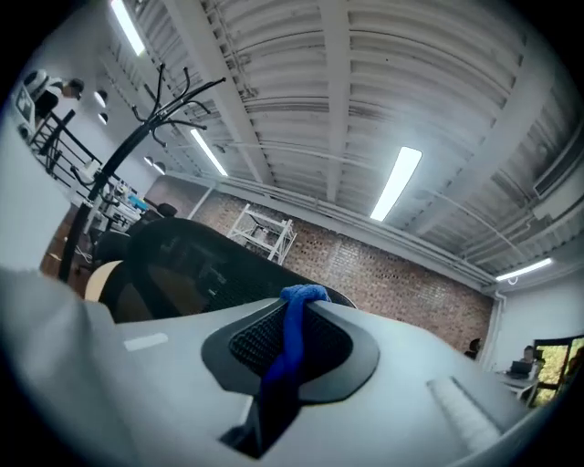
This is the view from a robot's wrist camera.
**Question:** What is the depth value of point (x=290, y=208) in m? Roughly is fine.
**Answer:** 3.1 m

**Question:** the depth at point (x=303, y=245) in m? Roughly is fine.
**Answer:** 2.8 m

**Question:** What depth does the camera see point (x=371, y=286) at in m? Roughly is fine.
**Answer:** 2.2 m

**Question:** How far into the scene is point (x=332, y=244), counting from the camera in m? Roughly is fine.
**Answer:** 2.7 m

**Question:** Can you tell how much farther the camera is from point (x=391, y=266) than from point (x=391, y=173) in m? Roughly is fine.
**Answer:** 1.1 m

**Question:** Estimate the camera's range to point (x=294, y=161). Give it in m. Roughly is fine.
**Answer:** 2.4 m

